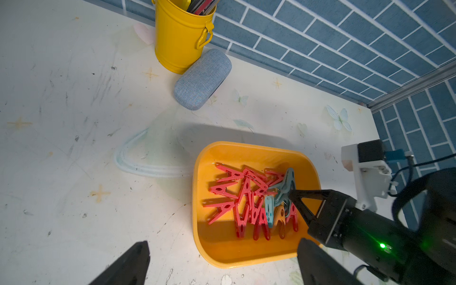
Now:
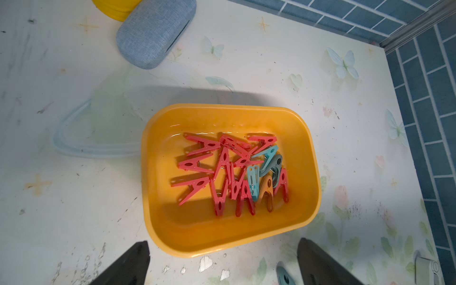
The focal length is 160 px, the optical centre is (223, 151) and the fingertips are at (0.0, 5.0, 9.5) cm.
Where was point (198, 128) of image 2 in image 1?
[227, 160]
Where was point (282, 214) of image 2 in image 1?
[292, 241]
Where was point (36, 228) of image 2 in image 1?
[93, 231]
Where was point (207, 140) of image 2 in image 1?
[234, 170]
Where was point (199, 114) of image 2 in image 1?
[231, 149]
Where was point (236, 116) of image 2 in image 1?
[258, 154]
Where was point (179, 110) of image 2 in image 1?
[220, 145]
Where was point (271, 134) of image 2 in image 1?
[284, 171]
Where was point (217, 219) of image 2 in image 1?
[238, 240]
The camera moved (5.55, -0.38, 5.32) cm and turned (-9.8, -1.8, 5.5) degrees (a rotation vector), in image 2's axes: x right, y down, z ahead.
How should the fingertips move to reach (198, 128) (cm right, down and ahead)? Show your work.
Same point in image 1: (227, 160)
Lens distortion: small
With the camera's turn undone = (227, 160) rotated by (9.8, 1.8, -5.5) degrees = (232, 132)
Parallax in x = 232 − 198 = 34 px
Pixels from centre = 232 − 223 = 9 px
Depth = (focal length × move right − pixels from centre × move ahead) ÷ parallax = (160 × 5.55 − 9 × 5.32) ÷ 34 = (888 − 47.88) ÷ 34 = 840.12 ÷ 34 = 24.7 cm
Right of the camera ≈ -3.9 cm
Down from the camera ≈ -3.3 cm
Offset = (right, down, depth) − fingertips = (-3.9, -3.3, 24.7) − (0.0, 5.0, 9.5) = (-3.9, -8.3, 15.2) cm
Would closing now pinch that exact spot? no
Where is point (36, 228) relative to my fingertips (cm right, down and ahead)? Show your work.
Same point in image 1: (93, 231)
Lens distortion: small
With the camera's turn undone = (93, 231) rotated by (9.8, 1.8, -5.5) degrees = (116, 208)
Parallax in x = 116 − 36 = 80 px
Pixels from centre = 116 − 223 = -107 px
Depth = (focal length × move right − pixels from centre × move ahead) ÷ parallax = (160 × 5.55 − (-107) × 5.32) ÷ 80 = (888 − (-569.24)) ÷ 80 = 1457.24 ÷ 80 = 18.2 cm
Right of the camera ≈ -21.4 cm
Down from the camera ≈ 8.2 cm
Offset = (right, down, depth) − fingertips = (-21.4, 8.2, 18.2) − (0.0, 5.0, 9.5) = (-21.4, 3.2, 8.7) cm
Would closing now pinch that exact spot? no
